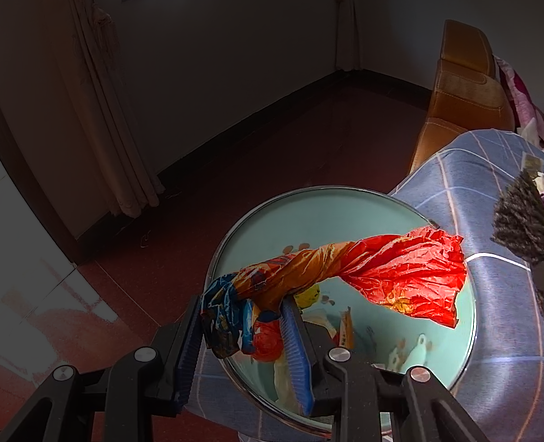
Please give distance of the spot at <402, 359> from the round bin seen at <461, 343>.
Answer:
~11.9 centimetres
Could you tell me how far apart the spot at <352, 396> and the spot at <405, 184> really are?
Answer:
~37.8 centimetres
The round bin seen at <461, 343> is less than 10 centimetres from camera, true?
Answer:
no
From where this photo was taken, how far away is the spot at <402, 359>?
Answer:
~26.4 centimetres
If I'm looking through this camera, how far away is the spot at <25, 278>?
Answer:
~83.4 centimetres
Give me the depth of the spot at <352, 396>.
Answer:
~5.8 centimetres
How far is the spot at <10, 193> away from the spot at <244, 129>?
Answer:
~132.3 centimetres
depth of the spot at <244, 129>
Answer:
~149.6 centimetres
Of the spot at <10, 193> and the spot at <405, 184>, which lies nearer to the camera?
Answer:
the spot at <405, 184>
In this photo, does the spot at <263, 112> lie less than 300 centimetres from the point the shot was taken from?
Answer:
yes
